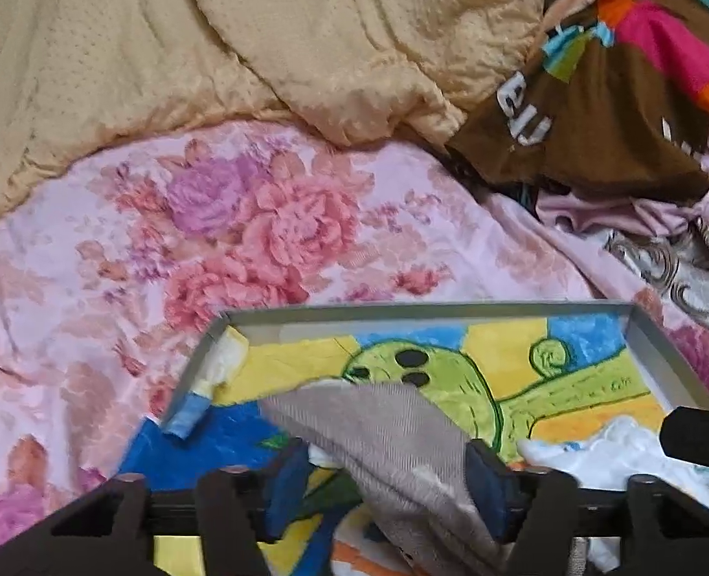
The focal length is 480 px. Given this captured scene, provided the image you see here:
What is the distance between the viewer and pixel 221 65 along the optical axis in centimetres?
65.2

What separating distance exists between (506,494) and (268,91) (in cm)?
64.9

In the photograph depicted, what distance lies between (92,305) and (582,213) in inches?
20.95

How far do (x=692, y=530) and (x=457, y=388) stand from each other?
0.904ft

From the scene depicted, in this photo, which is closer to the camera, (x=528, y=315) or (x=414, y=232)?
(x=528, y=315)

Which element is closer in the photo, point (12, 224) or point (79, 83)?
point (12, 224)

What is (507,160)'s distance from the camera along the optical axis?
1.892ft

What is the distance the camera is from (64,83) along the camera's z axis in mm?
591

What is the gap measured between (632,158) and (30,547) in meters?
0.55

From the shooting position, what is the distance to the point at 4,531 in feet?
0.68

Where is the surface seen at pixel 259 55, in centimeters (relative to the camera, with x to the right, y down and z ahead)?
(-14.4, -34.7, 65.4)

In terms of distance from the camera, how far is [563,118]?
0.51 metres

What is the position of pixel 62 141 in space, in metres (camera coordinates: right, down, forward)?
(-0.408, -0.212, 0.566)

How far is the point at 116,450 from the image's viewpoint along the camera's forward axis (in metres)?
0.29

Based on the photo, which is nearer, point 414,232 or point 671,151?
point 671,151

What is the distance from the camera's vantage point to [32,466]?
24.9 centimetres

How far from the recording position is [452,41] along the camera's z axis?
2.166 ft

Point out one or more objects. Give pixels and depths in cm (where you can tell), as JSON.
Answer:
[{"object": "grey sock", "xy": [382, 438]}, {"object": "floral bedspread", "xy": [78, 302], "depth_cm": 43.3}]
